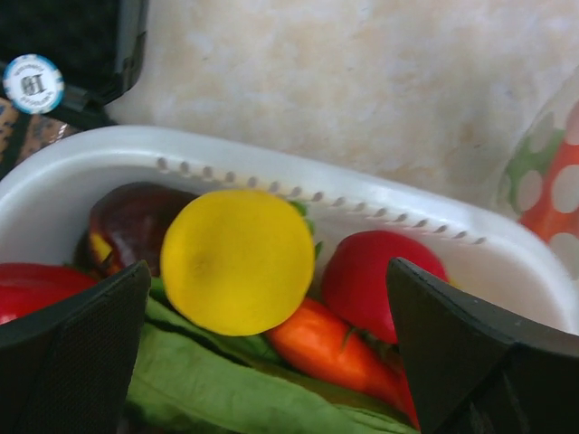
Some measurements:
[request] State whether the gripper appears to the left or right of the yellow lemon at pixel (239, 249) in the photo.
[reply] Right
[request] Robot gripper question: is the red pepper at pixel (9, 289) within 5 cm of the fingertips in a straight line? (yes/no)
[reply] No
